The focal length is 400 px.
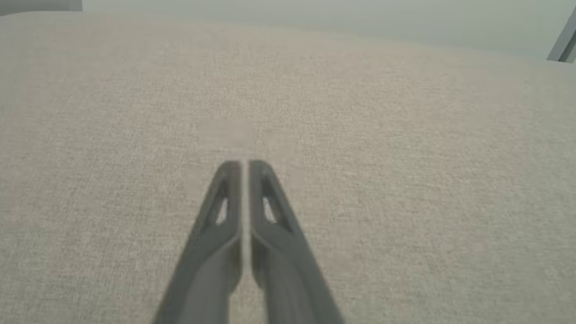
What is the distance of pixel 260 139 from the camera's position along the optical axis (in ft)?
0.922

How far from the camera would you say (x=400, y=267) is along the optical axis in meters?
0.225

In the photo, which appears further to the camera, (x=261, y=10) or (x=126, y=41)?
(x=261, y=10)

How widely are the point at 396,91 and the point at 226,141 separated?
17.0 centimetres

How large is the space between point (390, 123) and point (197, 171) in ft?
0.514

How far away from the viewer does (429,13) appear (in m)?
0.744

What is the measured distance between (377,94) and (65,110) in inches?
9.93

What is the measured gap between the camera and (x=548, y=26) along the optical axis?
2.558ft

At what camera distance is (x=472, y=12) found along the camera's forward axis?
74.9 centimetres

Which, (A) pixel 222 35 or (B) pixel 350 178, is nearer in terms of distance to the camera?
(B) pixel 350 178

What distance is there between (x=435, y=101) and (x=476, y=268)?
0.169m

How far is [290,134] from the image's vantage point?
29.0 centimetres

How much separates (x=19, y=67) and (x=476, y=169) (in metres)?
0.374

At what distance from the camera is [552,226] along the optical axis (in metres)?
0.261

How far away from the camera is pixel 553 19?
2.532ft

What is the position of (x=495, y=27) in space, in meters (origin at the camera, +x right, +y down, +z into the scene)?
(0.395, -0.257, 0.773)

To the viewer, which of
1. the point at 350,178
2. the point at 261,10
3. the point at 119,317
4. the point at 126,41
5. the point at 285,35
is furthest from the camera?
the point at 261,10

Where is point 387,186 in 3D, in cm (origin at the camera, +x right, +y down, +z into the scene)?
(6.3, 1.5, 26.5)

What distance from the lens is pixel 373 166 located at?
0.906ft

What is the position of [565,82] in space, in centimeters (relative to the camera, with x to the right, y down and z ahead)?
(29.0, -8.4, 43.4)

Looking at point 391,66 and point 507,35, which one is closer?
point 391,66

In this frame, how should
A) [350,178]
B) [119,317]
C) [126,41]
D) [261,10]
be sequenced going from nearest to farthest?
[119,317]
[350,178]
[126,41]
[261,10]

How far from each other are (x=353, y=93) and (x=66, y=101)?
23.3 centimetres
